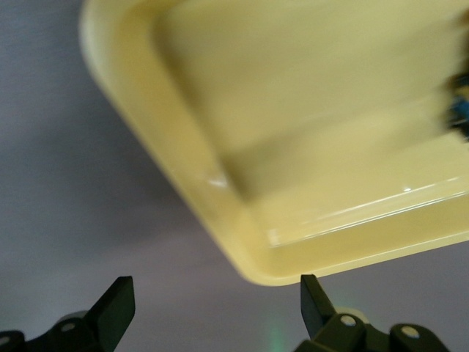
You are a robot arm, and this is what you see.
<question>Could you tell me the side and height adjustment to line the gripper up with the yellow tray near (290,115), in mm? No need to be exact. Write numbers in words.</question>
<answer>forty-seven millimetres right, then ninety-seven millimetres up</answer>
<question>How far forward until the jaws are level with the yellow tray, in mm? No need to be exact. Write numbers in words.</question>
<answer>thirty-five millimetres</answer>
